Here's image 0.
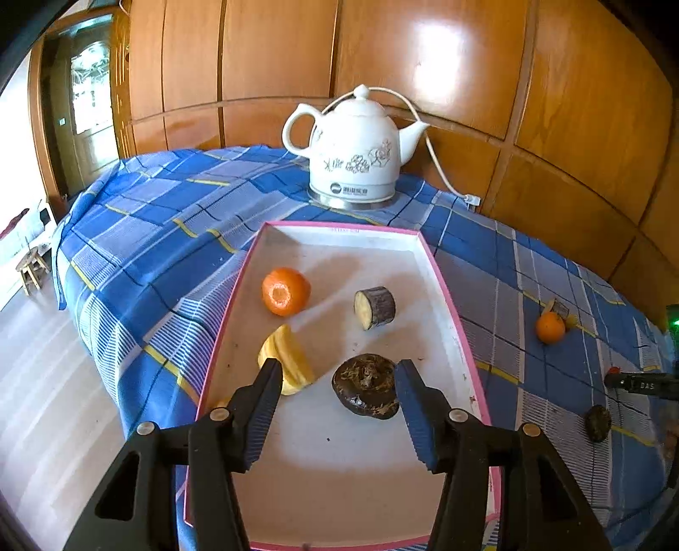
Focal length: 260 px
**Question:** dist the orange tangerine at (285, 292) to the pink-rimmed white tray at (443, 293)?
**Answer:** 0.141 metres

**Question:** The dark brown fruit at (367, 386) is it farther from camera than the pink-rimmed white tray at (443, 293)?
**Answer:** No

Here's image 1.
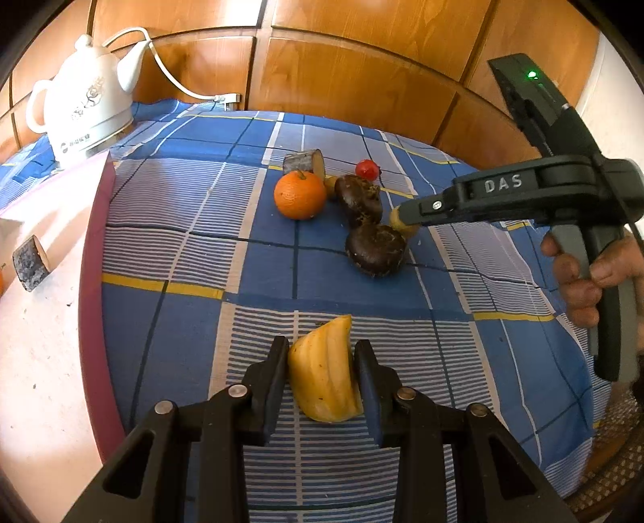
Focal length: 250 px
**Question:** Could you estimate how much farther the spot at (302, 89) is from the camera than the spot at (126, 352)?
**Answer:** 0.248 metres

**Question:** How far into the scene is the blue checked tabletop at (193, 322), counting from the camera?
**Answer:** 0.118 metres

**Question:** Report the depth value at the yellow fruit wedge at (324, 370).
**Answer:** 0.099 metres

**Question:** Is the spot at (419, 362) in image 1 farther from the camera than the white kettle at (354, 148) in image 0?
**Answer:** No

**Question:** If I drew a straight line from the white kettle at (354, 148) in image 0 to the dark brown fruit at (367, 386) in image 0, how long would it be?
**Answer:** 0.315 metres

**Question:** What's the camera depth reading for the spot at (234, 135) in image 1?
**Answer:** 0.260 metres

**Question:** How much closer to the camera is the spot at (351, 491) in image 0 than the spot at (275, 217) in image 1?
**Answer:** 0.053 metres

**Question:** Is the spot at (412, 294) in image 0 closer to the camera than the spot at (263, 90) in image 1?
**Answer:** Yes

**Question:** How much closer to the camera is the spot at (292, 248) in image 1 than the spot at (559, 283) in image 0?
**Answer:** 0.157 metres

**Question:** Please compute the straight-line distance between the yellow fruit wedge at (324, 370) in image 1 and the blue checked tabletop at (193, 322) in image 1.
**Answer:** 0.073 metres

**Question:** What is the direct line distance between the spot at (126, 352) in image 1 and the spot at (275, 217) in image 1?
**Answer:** 0.140 metres

